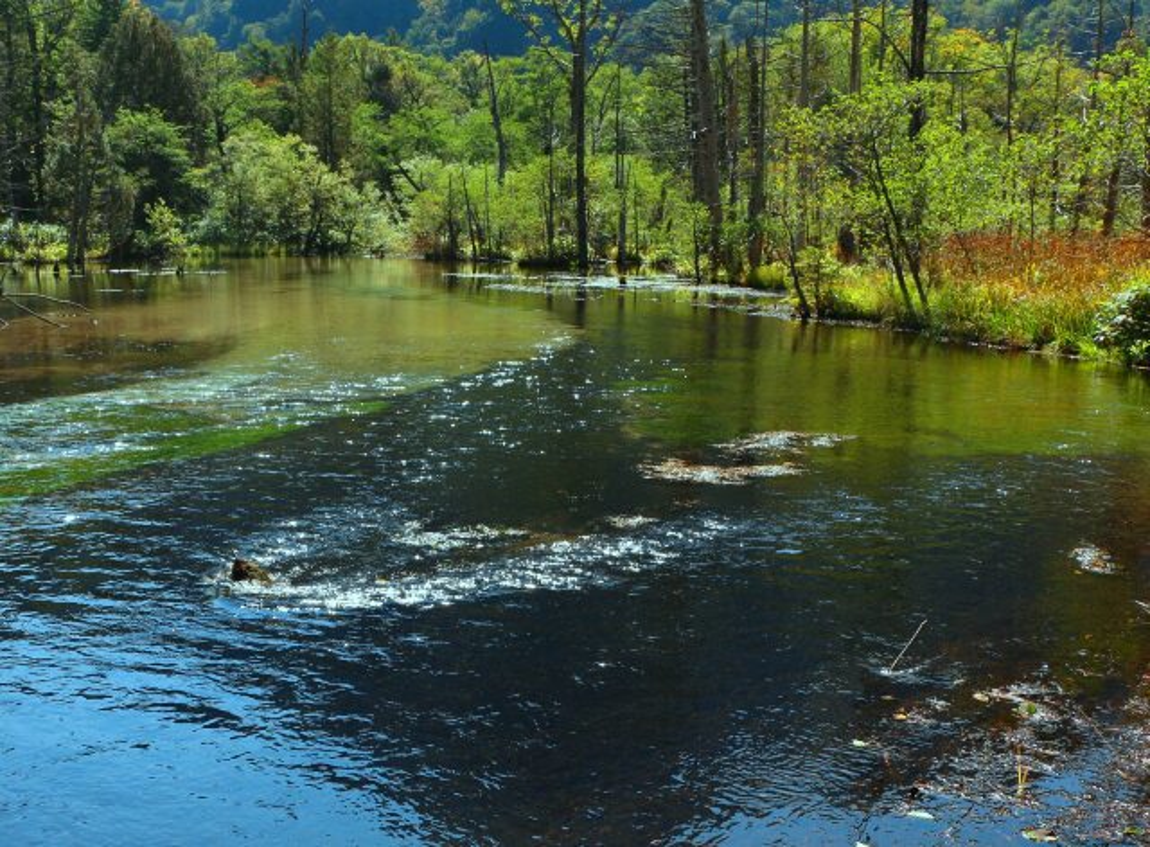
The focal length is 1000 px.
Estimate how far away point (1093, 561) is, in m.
7.723
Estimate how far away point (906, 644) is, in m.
6.062
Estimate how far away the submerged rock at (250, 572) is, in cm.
703.5
